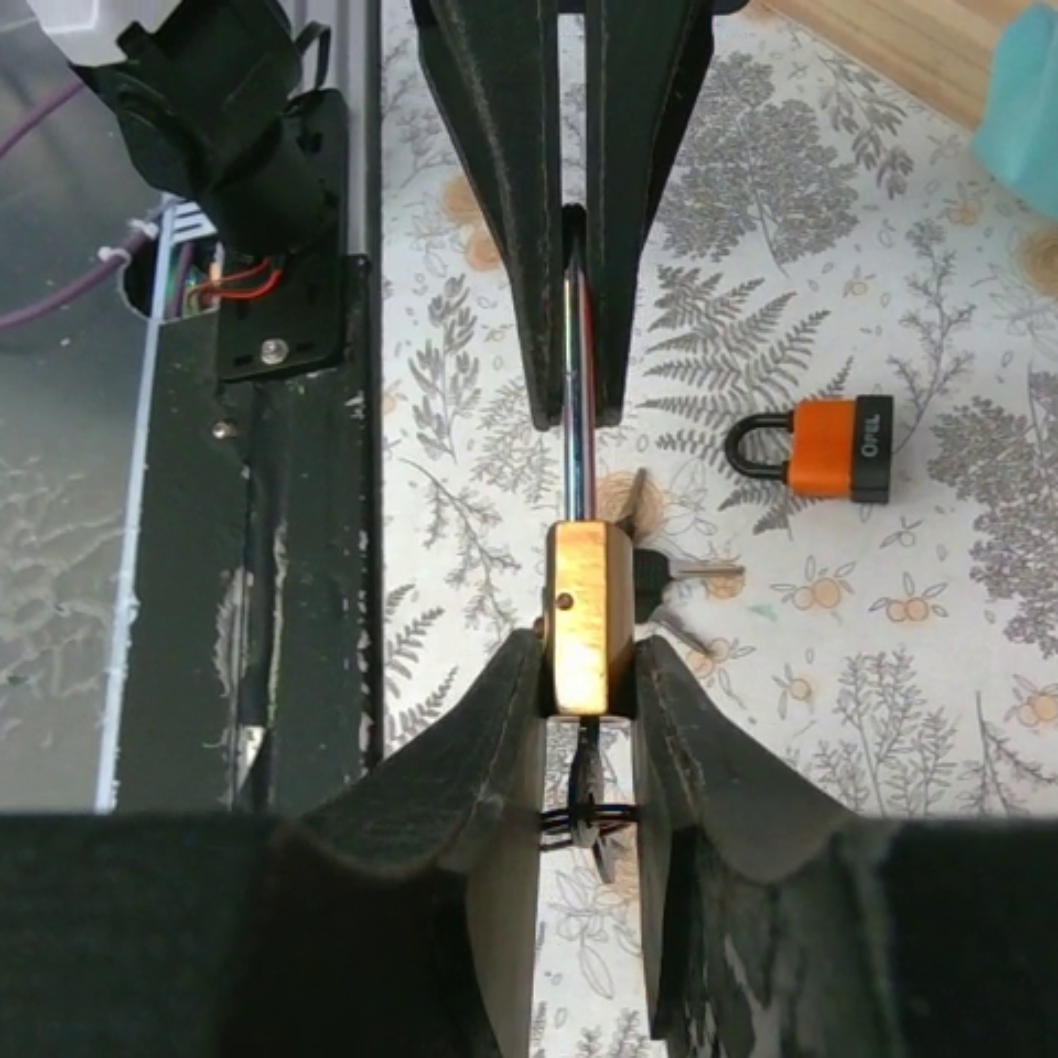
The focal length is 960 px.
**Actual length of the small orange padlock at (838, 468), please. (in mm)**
Around 72 millimeters

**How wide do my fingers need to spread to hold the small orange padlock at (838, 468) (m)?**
Around 0.042 meters

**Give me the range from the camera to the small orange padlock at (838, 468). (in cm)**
Around 40.2 centimeters

